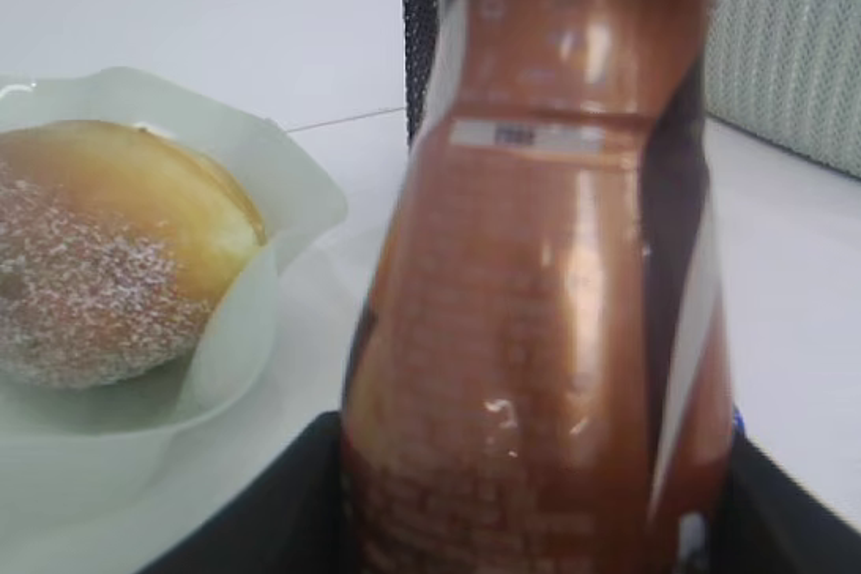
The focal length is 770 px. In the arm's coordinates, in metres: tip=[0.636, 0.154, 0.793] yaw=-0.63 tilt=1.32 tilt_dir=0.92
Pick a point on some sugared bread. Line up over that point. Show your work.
Sugared bread: pixel (111, 249)
Going straight down, the gripper lands at: (519, 474)
Gap right in the picture: about -0.089 m
Gap up in the picture: about 0.060 m
Picture right, in the arm's axes = (cos(yaw), sin(yaw)) = (cos(-0.63), sin(-0.63)) = (0.808, -0.589)
Picture up, in the arm's axes = (-sin(yaw), cos(yaw)) = (0.589, 0.808)
Move = gap right * picture right + gap up * picture up = -0.089 * (0.808, -0.589) + 0.060 * (0.589, 0.808) = (-0.037, 0.101) m
Goal = tip + move = (0.636, 0.154) + (-0.037, 0.101) = (0.599, 0.255) m
Distance to move = sqrt((-0.037)^2 + 0.101^2) = 0.108 m
Lined up already (within 0.02 m)? 0.108 >= 0.02, so no
